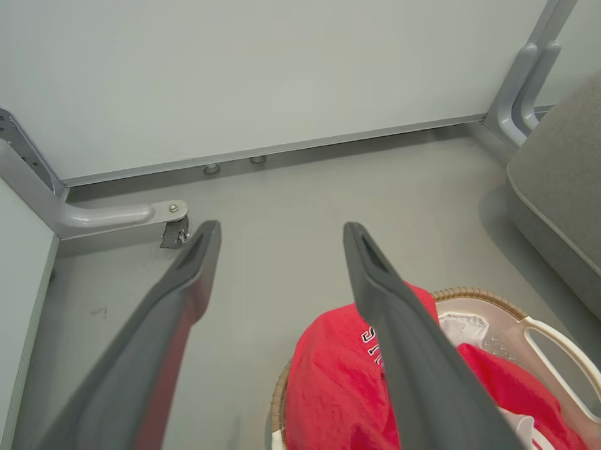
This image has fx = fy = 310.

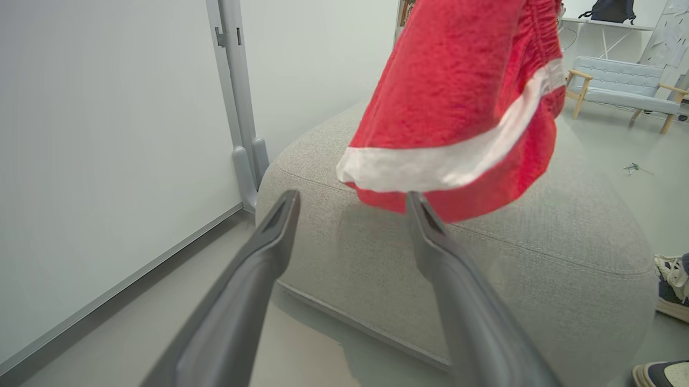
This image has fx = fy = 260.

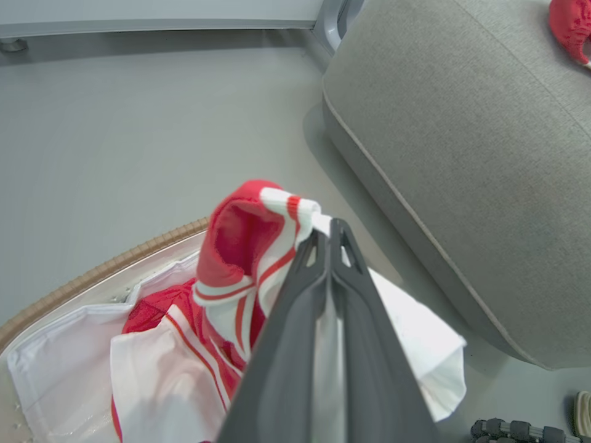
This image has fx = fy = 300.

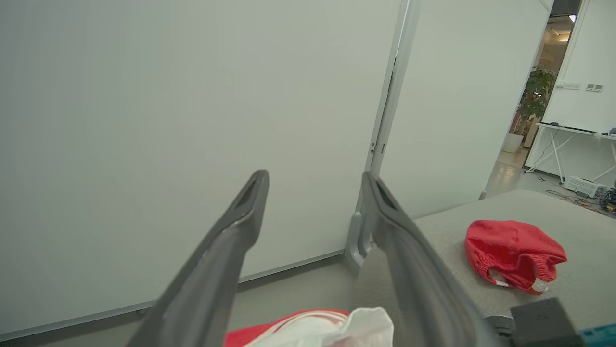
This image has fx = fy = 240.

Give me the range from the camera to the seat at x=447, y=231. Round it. About 58 cm.
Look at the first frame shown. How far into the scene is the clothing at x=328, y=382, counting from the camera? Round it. 25 cm or so.
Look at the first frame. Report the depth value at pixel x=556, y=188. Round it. Looks like 45 cm.
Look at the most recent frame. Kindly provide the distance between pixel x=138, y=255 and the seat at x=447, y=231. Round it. Roughly 74 cm in a straight line.
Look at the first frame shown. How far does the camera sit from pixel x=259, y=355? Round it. It's 44 cm away.
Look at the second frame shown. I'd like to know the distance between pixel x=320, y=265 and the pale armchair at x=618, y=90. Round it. Close to 267 cm.
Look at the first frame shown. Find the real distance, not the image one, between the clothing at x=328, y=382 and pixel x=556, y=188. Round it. Close to 43 cm.
